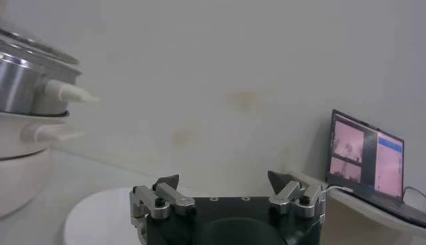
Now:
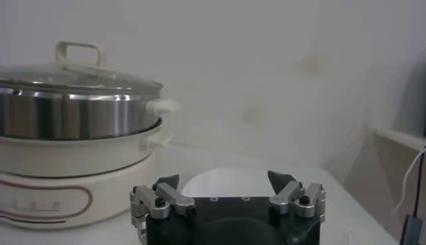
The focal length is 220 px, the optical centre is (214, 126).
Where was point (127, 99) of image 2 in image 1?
[23, 66]
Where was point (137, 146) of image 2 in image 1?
[18, 134]
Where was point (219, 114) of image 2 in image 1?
[145, 131]
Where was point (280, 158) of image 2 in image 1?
[203, 188]
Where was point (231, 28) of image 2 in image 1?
[175, 48]
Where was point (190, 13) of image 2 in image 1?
[136, 21]
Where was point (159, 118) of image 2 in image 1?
[65, 112]
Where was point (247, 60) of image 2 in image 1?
[186, 82]
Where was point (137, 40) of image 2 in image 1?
[66, 29]
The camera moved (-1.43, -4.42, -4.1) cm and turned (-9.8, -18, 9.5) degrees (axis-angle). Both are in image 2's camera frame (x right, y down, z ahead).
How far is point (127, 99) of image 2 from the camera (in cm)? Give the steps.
Match in image 1: (23, 66)
Lens distortion: small
Corrected for the turn = (23, 66) rotated by (9.8, 18, -9.5) degrees = (107, 62)
Parallax in y = 62 − 99 = -37 px
Pixels from centre = 62 − 126 = -64 px
Depth = (focal length × move down − pixels from centre × move ahead) ÷ parallax = (220 × (-4.42) − (-64) × (-4.1)) ÷ (-37) = (-972.4 − 262.4) ÷ (-37) = -1234.8 ÷ (-37) = 33.4 cm
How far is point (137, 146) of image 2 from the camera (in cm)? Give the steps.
Match in image 1: (18, 134)
Lens distortion: small
Corrected for the turn = (18, 134) rotated by (9.8, 18, -9.5) degrees = (118, 119)
Parallax in y = 119 − 146 = -27 px
Pixels from centre = 119 − 126 = -7 px
Depth = (focal length × move down − pixels from centre × move ahead) ÷ parallax = (220 × (-4.42) − (-7) × (-4.1)) ÷ (-27) = (-972.4 − 28.7) ÷ (-27) = -1001.1 ÷ (-27) = 37.1 cm
